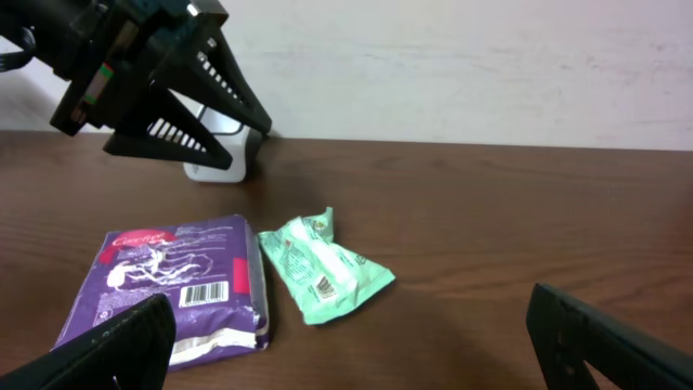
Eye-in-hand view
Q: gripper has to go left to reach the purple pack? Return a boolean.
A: True
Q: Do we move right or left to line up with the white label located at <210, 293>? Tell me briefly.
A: Should be left.
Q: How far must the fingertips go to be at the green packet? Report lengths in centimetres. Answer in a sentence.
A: The green packet is 19.5 cm away.
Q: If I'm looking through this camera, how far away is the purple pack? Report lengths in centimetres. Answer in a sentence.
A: The depth is 26.7 cm.
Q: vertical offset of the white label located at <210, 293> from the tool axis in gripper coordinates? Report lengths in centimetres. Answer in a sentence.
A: Move the gripper 9.3 cm down.
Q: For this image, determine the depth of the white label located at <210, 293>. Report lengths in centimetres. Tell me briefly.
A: Depth: 24.4 cm.
